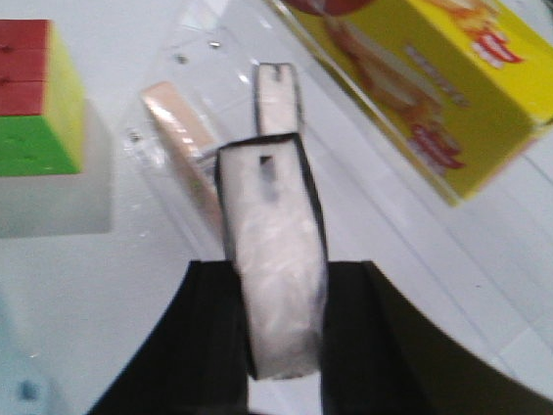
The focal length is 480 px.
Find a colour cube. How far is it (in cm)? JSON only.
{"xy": [23, 87], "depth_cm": 33.0}
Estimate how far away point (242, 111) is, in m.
0.452
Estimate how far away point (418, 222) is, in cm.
42.2
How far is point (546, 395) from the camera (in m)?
0.369
